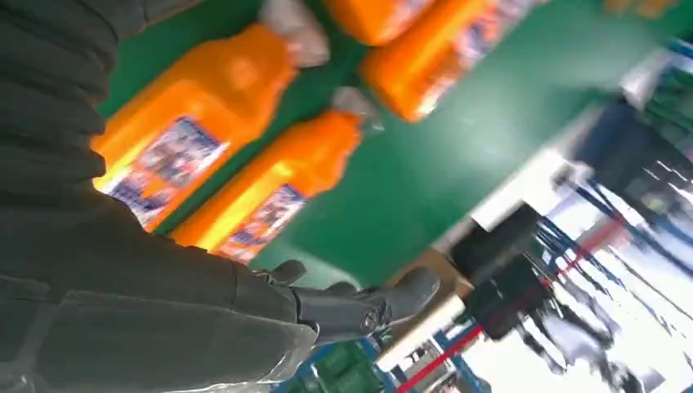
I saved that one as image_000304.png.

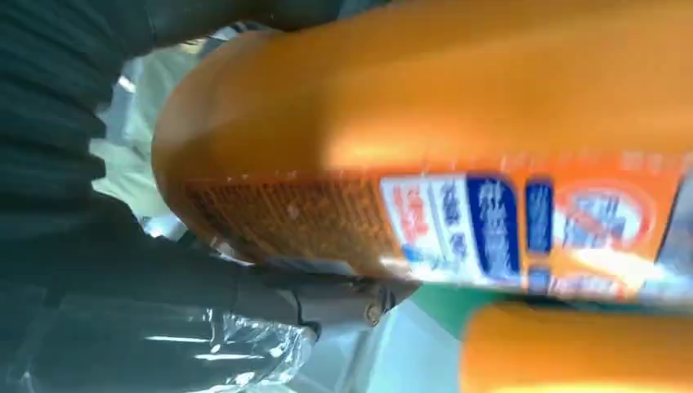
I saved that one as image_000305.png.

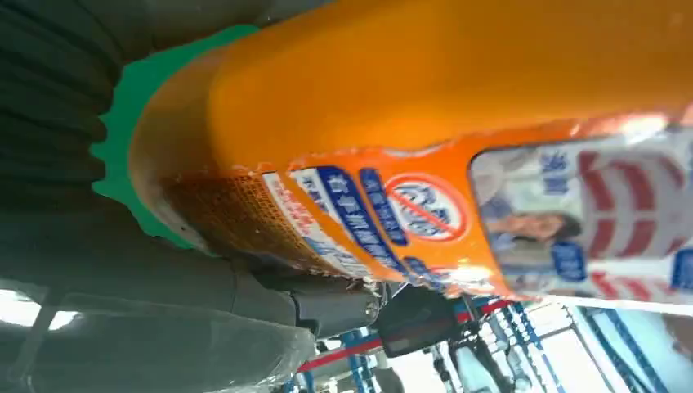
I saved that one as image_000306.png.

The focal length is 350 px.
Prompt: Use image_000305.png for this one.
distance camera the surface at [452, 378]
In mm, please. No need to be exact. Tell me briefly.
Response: 1237 millimetres, roughly.

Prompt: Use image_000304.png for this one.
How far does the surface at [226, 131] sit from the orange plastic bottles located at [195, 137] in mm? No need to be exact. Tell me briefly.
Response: I'd say 24 millimetres.

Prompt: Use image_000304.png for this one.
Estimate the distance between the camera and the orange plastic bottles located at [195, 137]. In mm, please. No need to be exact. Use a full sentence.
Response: The orange plastic bottles located at [195, 137] sit about 273 millimetres away.

